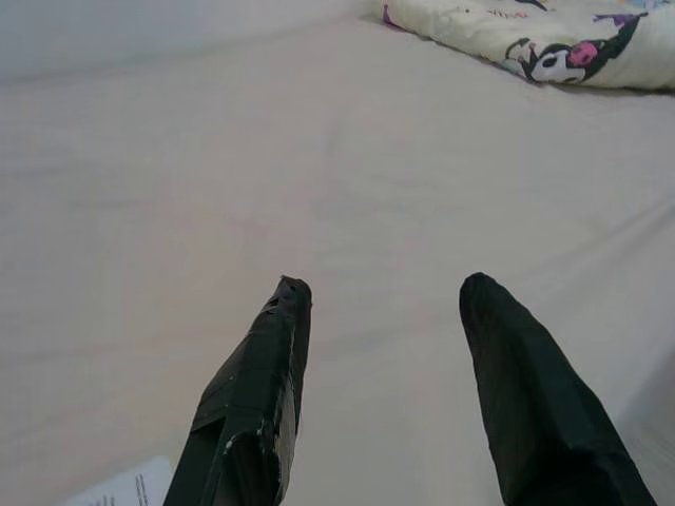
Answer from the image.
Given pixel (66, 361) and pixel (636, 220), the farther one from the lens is pixel (636, 220).
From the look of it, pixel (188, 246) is 41.9 cm from the camera.
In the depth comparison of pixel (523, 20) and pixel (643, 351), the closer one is pixel (643, 351).
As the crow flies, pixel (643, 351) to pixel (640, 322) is 3.2 cm.
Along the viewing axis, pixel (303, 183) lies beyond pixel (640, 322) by 12.2 cm.
